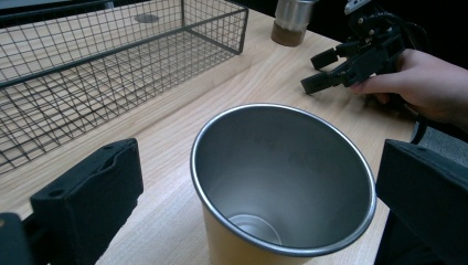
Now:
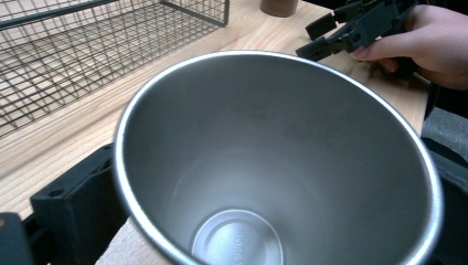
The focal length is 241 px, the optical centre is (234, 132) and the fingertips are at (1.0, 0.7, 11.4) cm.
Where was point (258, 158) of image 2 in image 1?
[267, 174]
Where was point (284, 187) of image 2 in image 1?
[284, 196]
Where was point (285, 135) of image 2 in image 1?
[289, 160]
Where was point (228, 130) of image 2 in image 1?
[247, 153]
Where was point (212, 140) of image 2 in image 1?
[235, 160]
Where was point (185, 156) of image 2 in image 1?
[217, 170]
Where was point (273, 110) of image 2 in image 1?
[279, 141]
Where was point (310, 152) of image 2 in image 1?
[304, 172]
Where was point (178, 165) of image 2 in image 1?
[212, 176]
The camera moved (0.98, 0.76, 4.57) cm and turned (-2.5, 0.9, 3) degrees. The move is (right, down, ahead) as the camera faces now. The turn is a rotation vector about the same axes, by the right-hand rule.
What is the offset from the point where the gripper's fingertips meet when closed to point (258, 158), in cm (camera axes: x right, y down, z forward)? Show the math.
Same point in image 1: (267, 174)
Lens distortion: small
With the camera's turn undone = (267, 174) rotated by (2.5, -0.9, -3) degrees = (265, 162)
Shift in x = 265 − 258 = 7 px, too small to triangulate
Depth by eye ≈ 12.4 cm
Right of the camera = (x − centre x) × depth ÷ focal length = (258 − 234) × 12.4 ÷ 241 = 1.2 cm
Down from the camera = (y − centre y) × depth ÷ focal length = (158 − 132) × 12.4 ÷ 241 = 1.3 cm
From the fingertips = (right, down, depth) − fingertips = (1.2, 1.3, 12.4) − (1.0, 0.7, 11.4) = (0.2, 0.6, 1.0) cm
Would closing now pinch that exact spot? maybe
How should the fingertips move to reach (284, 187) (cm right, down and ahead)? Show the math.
Same point in image 1: (284, 196)
Lens distortion: small
With the camera's turn undone = (284, 196) rotated by (2.5, -0.9, -3) degrees = (283, 182)
Shift in y = 182 − 187 = -5 px, too small to triangulate
Depth by eye ≈ 12.4 cm
Right of the camera = (x − centre x) × depth ÷ focal length = (284 − 234) × 12.4 ÷ 241 = 2.6 cm
Down from the camera = (y − centre y) × depth ÷ focal length = (187 − 132) × 12.4 ÷ 241 = 2.8 cm
From the fingertips = (right, down, depth) − fingertips = (2.6, 2.8, 12.4) − (1.0, 0.7, 11.4) = (1.6, 2.1, 1.0) cm
Would closing now pinch that exact spot? no
